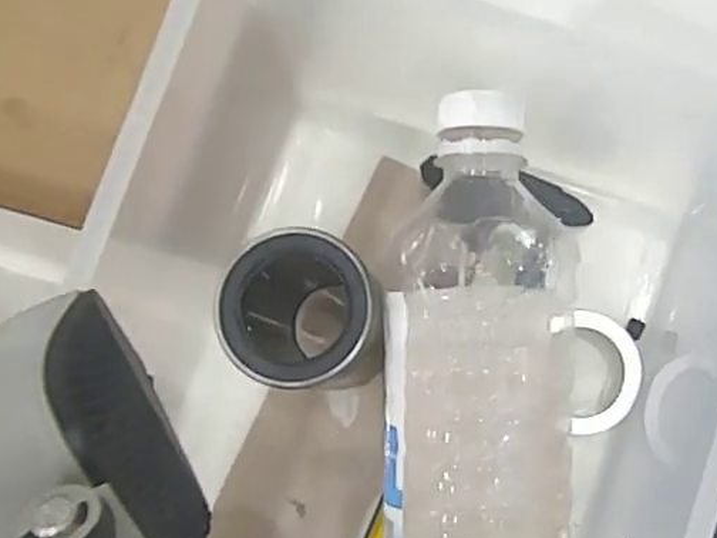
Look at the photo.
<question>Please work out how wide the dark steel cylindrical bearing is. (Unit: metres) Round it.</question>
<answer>Roughly 0.05 m.</answer>
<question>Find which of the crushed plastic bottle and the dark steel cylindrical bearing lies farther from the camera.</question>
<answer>The dark steel cylindrical bearing is farther.</answer>
